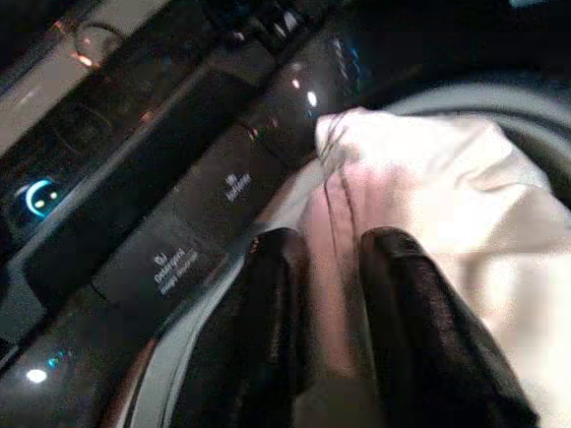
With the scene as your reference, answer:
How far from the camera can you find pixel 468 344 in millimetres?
61

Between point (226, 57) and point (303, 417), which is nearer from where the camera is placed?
point (303, 417)

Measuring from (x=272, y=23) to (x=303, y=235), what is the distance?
0.287m

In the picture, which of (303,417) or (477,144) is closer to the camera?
(303,417)

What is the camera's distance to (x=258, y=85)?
1.195 feet

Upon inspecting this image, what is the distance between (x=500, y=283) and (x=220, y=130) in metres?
0.308

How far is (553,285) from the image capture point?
94 mm

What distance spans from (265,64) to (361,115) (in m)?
0.220

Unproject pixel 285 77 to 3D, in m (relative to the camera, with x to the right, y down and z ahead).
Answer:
(0.000, -0.125, 0.364)

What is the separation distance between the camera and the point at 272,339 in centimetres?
6.4

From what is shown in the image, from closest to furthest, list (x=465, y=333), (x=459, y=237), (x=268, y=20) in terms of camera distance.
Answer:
(x=465, y=333)
(x=459, y=237)
(x=268, y=20)

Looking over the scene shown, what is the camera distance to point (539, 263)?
0.100 metres

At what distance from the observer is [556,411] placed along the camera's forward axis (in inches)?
3.04

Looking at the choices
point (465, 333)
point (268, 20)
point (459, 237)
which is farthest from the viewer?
point (268, 20)

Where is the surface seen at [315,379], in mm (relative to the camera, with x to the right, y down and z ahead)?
(6, 33, 81)

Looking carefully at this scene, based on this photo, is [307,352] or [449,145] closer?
[307,352]

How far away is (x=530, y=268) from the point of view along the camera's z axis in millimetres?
100

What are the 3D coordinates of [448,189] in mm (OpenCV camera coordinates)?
(54, -8, 131)

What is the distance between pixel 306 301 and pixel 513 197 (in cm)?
8.2

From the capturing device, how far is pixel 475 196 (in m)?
0.130

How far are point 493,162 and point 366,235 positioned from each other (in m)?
0.079

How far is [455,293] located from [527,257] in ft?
0.149

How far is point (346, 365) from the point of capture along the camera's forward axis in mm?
81
